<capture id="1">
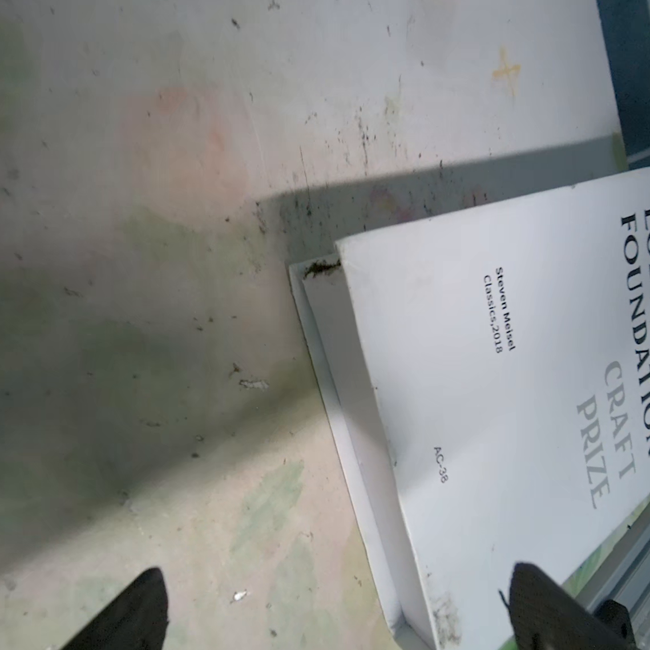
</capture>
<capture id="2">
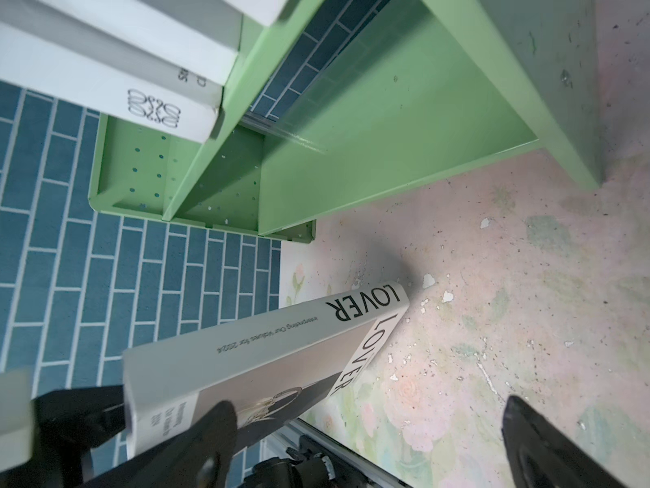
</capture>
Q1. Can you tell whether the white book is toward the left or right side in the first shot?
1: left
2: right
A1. 2

